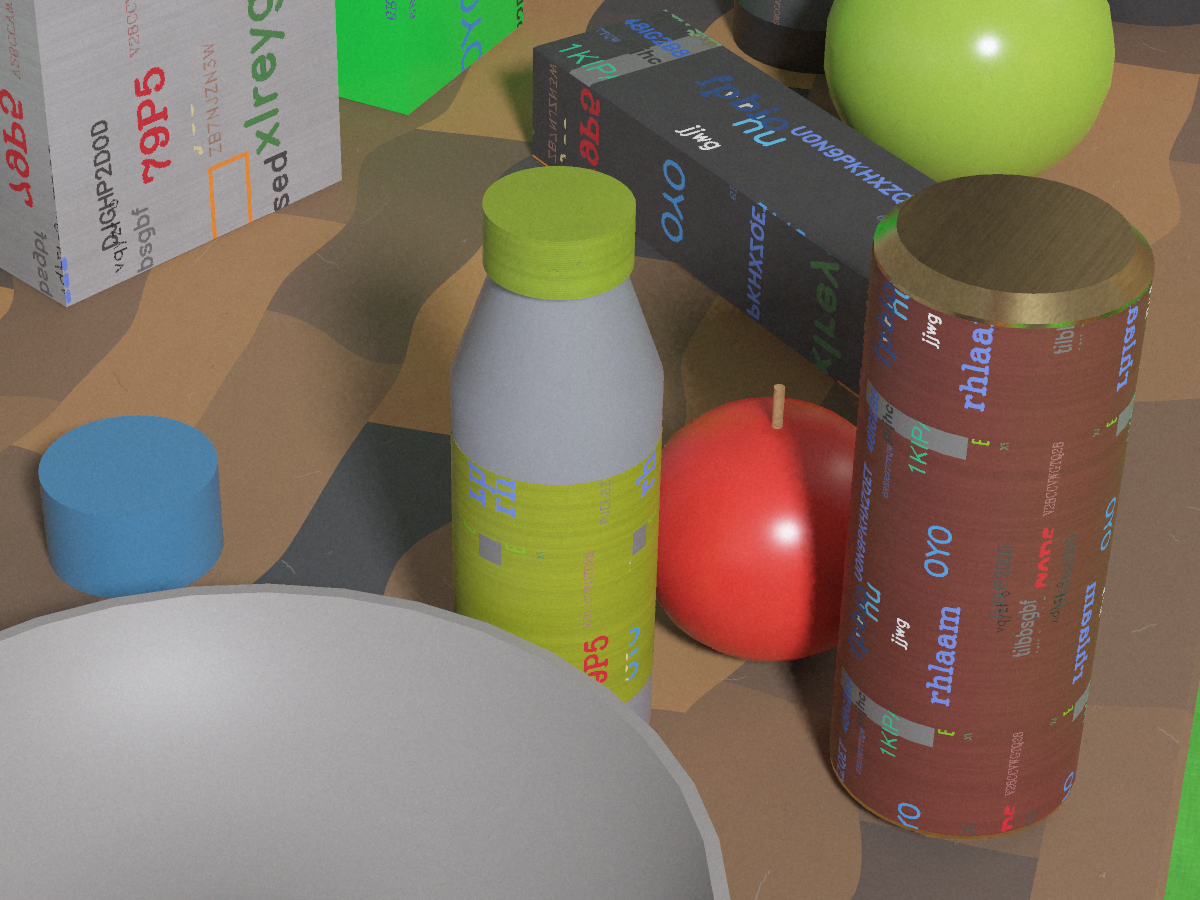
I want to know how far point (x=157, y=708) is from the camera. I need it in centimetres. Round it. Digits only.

57

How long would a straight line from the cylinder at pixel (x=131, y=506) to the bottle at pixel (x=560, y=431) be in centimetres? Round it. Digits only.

13

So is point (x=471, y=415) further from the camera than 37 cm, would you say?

Yes

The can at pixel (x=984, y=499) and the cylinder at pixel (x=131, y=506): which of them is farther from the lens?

cylinder

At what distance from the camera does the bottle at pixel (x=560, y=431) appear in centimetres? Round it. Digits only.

54

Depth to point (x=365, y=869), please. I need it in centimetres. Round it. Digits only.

56

